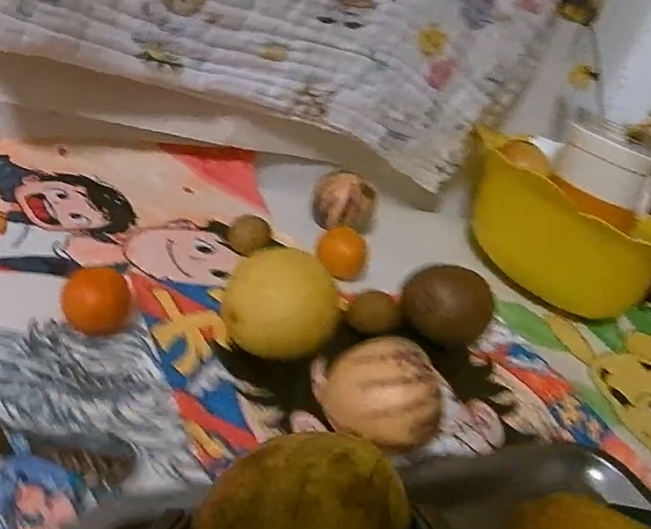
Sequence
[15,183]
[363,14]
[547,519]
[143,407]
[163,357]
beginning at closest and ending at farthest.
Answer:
[547,519], [143,407], [163,357], [15,183], [363,14]

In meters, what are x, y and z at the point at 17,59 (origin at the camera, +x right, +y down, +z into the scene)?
(-0.188, -0.134, 0.361)

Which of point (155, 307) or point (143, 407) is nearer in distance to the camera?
point (143, 407)

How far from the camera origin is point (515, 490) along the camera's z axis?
0.297 m

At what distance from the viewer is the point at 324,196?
0.491 metres

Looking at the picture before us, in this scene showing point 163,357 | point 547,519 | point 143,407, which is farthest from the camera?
point 163,357

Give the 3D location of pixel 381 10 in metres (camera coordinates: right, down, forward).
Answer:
(0.042, -0.189, 0.457)

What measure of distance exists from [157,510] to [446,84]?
0.415m

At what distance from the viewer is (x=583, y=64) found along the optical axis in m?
0.558

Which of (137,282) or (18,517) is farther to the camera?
(137,282)

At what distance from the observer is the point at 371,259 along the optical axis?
48.6 cm

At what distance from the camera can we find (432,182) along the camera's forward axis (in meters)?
0.580

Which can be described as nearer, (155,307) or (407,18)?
(155,307)

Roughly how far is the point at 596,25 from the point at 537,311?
30.7cm

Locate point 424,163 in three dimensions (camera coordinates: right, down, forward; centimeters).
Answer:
(8.5, -8.8, 55.5)

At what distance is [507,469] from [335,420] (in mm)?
91

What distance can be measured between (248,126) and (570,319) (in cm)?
31.2

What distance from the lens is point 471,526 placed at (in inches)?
10.47

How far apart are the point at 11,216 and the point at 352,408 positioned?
0.227 meters

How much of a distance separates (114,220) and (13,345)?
5.77 inches

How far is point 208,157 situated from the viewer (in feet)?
1.597

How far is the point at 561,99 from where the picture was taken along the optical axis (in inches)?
24.32

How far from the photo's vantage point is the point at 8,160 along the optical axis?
39.8cm
